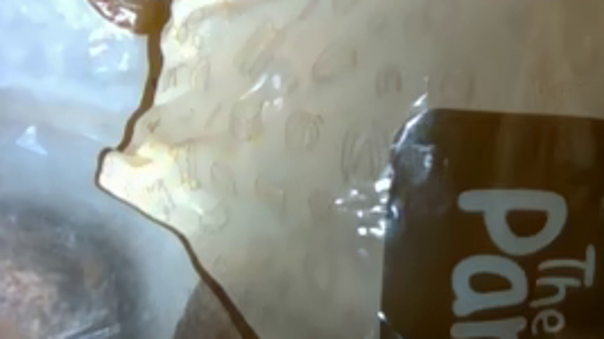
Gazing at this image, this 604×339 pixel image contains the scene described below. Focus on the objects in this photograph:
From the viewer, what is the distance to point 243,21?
0.335ft

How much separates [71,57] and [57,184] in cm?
1.9

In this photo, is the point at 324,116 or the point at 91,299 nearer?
the point at 324,116

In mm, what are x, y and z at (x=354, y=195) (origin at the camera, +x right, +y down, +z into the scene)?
(7, 3, 94)

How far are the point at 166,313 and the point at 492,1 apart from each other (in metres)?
0.06

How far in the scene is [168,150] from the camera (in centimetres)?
10.8

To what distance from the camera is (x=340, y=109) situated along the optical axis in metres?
0.09

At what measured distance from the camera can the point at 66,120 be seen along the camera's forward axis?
0.391ft

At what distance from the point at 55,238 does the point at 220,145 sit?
0.116 ft

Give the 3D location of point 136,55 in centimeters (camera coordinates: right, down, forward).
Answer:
(-2.3, -1.6, 11.3)

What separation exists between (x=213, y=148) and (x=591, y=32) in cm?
5.2

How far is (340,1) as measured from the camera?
94 millimetres

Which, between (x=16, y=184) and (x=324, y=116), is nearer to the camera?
(x=324, y=116)

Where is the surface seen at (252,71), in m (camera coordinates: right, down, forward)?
(-0.006, -0.013, 0.101)

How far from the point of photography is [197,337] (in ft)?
0.35

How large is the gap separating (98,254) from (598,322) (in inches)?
2.90

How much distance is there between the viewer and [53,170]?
0.12 meters

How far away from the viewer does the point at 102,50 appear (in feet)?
0.38

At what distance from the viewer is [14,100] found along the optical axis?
12.3 cm
